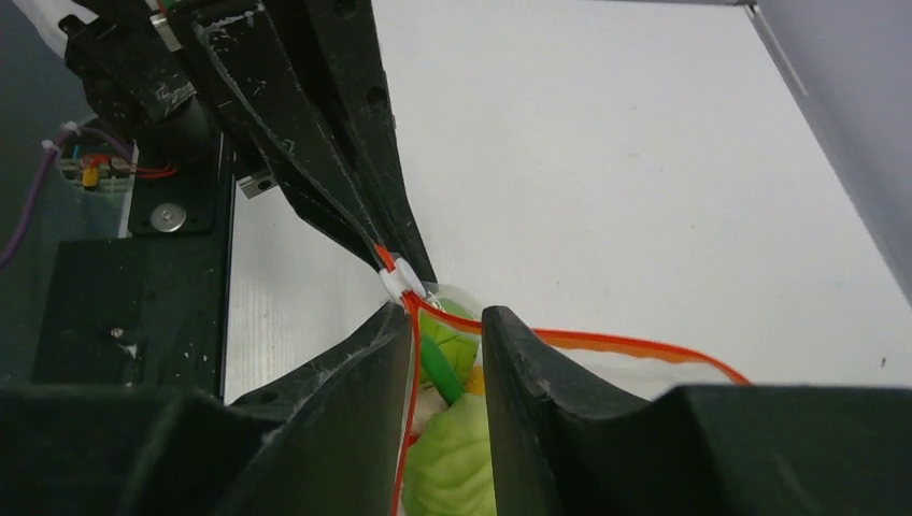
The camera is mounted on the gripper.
Check whether the pale green toy cabbage at (447, 489) sits less than 20 cm away from the jaw tips. (Y/N)
Answer:
Y
